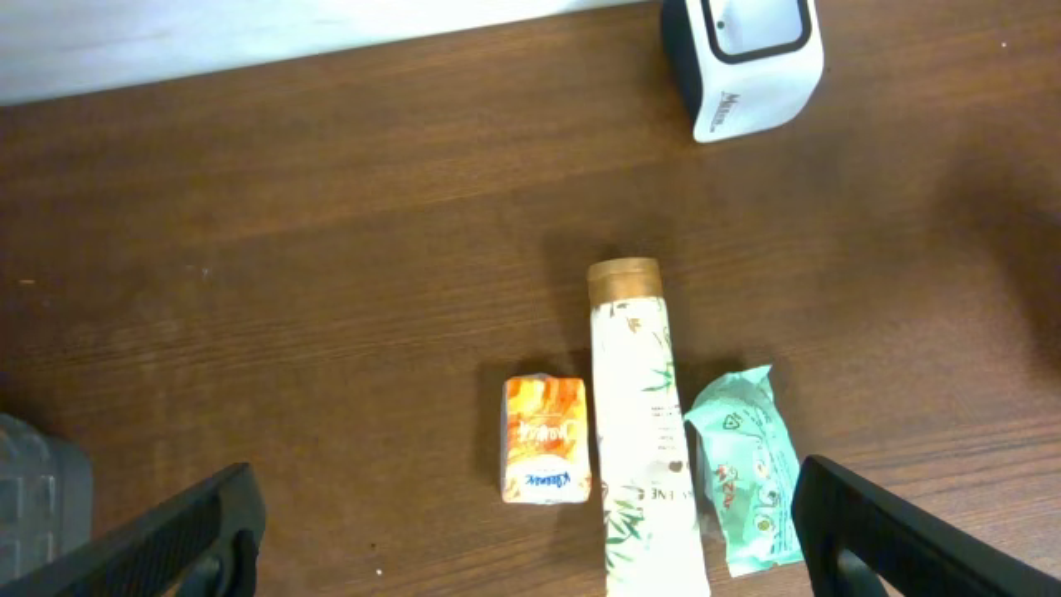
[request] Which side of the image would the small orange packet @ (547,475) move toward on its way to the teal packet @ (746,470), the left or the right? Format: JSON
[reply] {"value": "right"}
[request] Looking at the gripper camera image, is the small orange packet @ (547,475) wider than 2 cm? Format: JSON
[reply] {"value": true}
